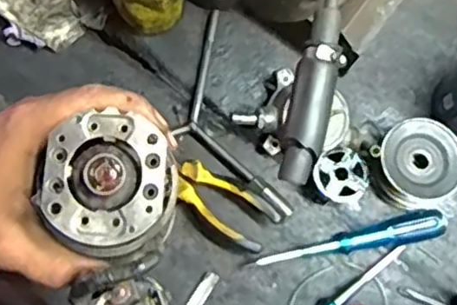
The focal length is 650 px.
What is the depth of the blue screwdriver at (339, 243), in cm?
64.7
